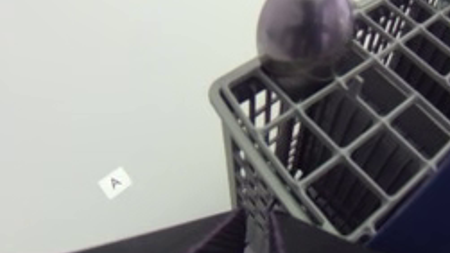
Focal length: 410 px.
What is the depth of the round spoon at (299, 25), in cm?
13.4
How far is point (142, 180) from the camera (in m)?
0.228
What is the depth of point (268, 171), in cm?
12.1
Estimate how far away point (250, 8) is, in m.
0.319
